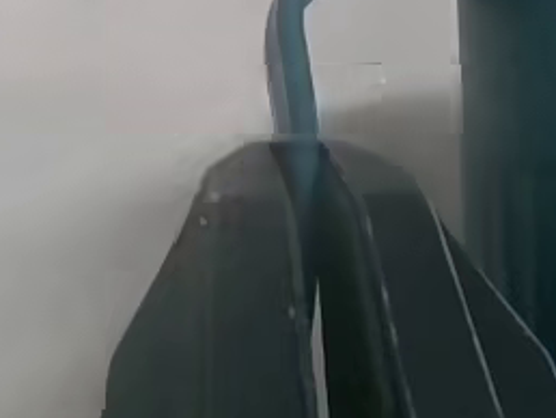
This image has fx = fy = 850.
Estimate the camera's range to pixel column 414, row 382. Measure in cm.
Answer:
6.3cm
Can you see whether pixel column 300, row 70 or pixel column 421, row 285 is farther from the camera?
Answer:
pixel column 300, row 70
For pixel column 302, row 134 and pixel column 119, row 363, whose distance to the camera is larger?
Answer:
pixel column 302, row 134
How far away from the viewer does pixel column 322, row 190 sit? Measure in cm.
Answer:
8.2cm
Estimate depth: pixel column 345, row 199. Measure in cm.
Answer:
7.7cm
